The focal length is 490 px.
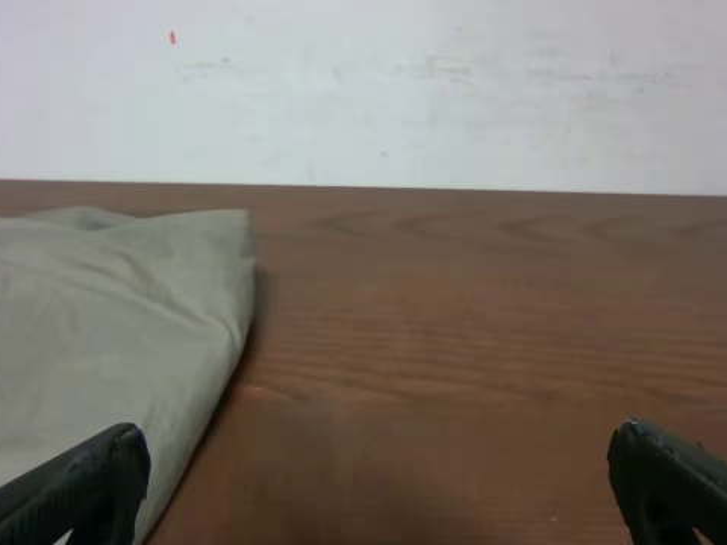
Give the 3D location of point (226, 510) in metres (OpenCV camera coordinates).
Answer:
(-0.071, 0.125, 0.258)

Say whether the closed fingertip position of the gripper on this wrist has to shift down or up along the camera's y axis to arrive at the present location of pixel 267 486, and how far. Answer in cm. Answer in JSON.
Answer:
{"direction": "down", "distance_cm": 8.4}

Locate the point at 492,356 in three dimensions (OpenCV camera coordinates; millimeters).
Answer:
(95, 62, 358)

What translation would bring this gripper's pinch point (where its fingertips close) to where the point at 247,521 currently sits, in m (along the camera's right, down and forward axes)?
(-0.062, 0.094, 0.158)

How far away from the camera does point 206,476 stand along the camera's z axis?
276mm

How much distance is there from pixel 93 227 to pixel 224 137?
0.785ft

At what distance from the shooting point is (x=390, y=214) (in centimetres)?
55.3

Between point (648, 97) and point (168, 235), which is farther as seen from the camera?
point (648, 97)

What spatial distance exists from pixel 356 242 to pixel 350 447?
24.6 cm

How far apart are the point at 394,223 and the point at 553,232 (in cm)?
17.2

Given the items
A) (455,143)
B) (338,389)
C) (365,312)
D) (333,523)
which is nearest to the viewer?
(333,523)

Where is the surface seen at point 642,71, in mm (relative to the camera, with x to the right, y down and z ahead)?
(310, -222, 530)

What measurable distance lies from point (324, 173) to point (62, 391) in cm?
40.6

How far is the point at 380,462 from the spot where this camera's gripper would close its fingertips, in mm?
203

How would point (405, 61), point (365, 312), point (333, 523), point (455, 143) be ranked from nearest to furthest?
point (333, 523), point (365, 312), point (405, 61), point (455, 143)

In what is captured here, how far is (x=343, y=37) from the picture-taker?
1.692 feet

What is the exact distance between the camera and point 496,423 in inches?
12.09

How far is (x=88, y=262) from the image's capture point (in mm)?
326

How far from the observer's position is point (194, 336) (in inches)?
11.70

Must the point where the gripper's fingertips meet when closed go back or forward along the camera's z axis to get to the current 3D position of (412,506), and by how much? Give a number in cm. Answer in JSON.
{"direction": "forward", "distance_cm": 16.5}

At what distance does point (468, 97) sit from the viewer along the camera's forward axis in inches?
21.55

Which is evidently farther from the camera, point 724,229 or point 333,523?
point 724,229

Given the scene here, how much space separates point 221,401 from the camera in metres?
0.320

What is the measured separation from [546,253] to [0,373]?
0.440 meters

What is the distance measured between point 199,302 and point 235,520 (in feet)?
0.423

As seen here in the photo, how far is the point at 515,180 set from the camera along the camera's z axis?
0.604 meters

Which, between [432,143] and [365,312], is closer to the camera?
[365,312]
